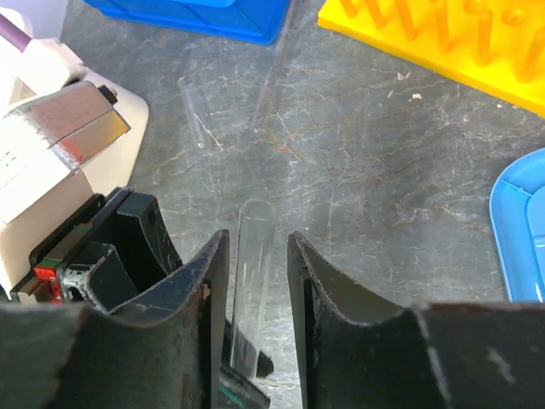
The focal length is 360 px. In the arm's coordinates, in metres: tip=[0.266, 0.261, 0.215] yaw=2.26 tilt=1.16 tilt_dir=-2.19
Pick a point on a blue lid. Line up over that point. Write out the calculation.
Blue lid: at (526, 191)
Where the gripper would land: (377, 254)
Gap right in the image ≈ 0.113 m
Gap up in the image ≈ 0.041 m
Image right, in the arm's axes = (cos(yaw), sin(yaw)) = (cos(2.26), sin(2.26)) = (-0.636, 0.772)
Image up, in the arm's axes = (-sin(yaw), cos(yaw)) = (-0.772, -0.636)
Move = gap right × image right + gap up × image up = 0.113 × (-0.636, 0.772) + 0.041 × (-0.772, -0.636) = (-0.104, 0.061) m
Goal = tip + move = (0.266, 0.261) + (-0.104, 0.061) = (0.162, 0.322) m
Distance to move = √((-0.104)² + 0.061²) = 0.121 m
Lined up to begin with (within 0.02 m)? 0.121 ≥ 0.02, so no
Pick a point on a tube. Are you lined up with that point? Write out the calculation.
Tube: at (6, 28)
Where the gripper would land: (377, 254)
Gap right in the image ≈ -0.076 m
Gap up in the image ≈ 0.085 m
Image right, in the arm's axes = (cos(yaw), sin(yaw)) = (cos(2.26), sin(2.26)) = (-0.636, 0.772)
Image up, in the arm's axes = (-sin(yaw), cos(yaw)) = (-0.772, -0.636)
Move = gap right × image right + gap up × image up = -0.076 × (-0.636, 0.772) + 0.085 × (-0.772, -0.636) = (-0.017, -0.113) m
Goal = tip + move = (0.266, 0.261) + (-0.017, -0.113) = (0.249, 0.148) m
Distance to move = √((-0.017)² + (-0.113)²) = 0.114 m
Lined up (within 0.02 m)? 0.114 ≥ 0.02, so no
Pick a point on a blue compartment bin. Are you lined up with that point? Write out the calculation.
Blue compartment bin: at (238, 6)
Where the gripper would land: (377, 254)
Gap right in the image ≈ -0.092 m
Gap up in the image ≈ 0.233 m
Image right, in the arm's axes = (cos(yaw), sin(yaw)) = (cos(2.26), sin(2.26)) = (-0.636, 0.772)
Image up, in the arm's axes = (-sin(yaw), cos(yaw)) = (-0.772, -0.636)
Move = gap right × image right + gap up × image up = -0.092 × (-0.636, 0.772) + 0.233 × (-0.772, -0.636) = (-0.121, -0.219) m
Goal = tip + move = (0.266, 0.261) + (-0.121, -0.219) = (0.145, 0.042) m
Distance to move = √((-0.121)² + (-0.219)²) = 0.250 m
Lined up (within 0.02 m)? 0.250 ≥ 0.02, so no
